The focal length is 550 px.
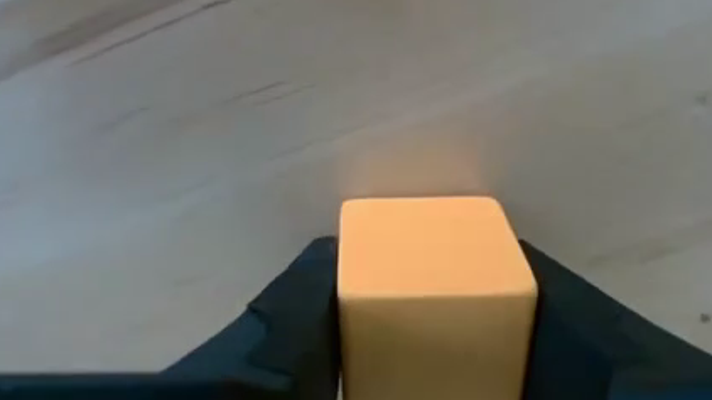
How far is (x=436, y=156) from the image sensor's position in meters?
0.098

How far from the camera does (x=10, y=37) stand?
0.278 feet

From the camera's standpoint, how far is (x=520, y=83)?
92 mm

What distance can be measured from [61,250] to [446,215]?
0.235 ft

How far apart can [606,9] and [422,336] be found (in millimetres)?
60

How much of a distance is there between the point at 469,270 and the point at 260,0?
0.171 ft

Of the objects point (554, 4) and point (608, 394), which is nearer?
point (608, 394)

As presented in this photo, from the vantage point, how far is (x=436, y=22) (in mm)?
87

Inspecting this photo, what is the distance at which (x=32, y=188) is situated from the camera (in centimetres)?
9.7

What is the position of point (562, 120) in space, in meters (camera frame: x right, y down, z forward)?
(0.037, -0.014, 0.096)

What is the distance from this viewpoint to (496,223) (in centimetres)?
9.2

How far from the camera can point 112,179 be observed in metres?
0.097

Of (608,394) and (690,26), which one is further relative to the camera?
(690,26)

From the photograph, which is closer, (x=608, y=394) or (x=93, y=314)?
(x=608, y=394)

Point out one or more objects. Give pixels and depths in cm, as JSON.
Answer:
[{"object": "orange block", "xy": [436, 308], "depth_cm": 7.7}]

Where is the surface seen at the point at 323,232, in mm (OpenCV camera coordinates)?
(-6, 6, 105)

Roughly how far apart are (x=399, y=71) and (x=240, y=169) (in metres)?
0.033

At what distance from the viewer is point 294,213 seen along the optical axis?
4.03 inches
